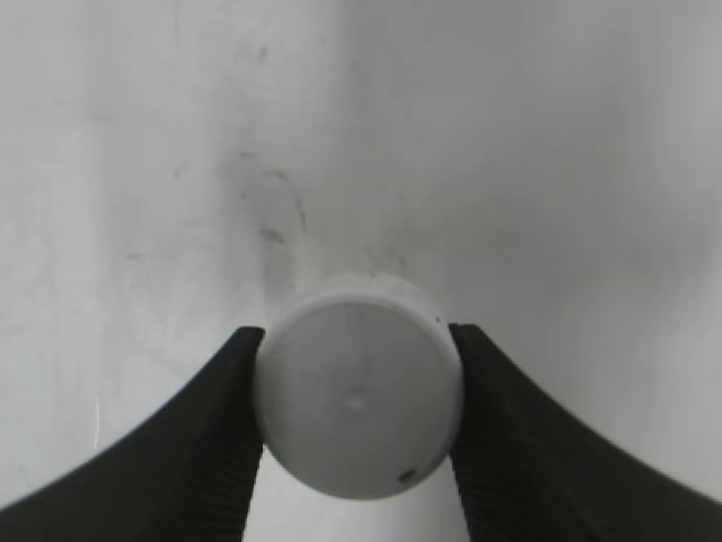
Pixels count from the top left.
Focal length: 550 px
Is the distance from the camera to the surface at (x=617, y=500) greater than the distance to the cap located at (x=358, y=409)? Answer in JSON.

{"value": false}

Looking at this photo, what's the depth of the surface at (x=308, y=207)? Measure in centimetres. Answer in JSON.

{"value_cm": 12.9}

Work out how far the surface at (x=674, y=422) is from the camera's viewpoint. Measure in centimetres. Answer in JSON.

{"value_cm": 14.1}

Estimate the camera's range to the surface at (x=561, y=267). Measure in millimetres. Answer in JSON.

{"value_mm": 130}

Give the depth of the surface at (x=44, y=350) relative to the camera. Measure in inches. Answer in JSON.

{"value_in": 5.6}

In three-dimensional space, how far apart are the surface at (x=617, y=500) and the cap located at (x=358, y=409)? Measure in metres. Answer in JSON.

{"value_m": 0.047}

